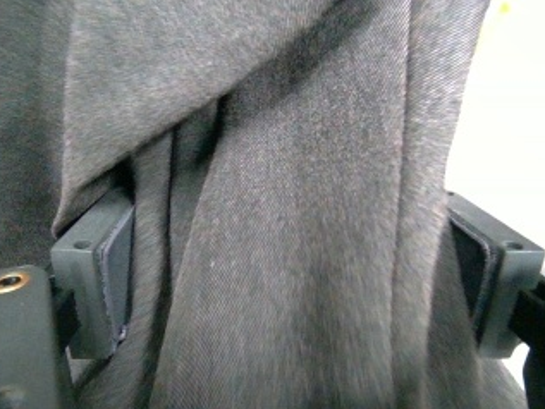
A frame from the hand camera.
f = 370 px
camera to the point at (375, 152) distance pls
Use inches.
Maybe 3.4 inches.
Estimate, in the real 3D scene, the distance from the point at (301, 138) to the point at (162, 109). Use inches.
Best guess: 1.3 inches.
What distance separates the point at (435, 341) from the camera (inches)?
The point at (435, 341) sits about 3.4 inches away.
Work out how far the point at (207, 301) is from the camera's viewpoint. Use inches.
3.4 inches, roughly.
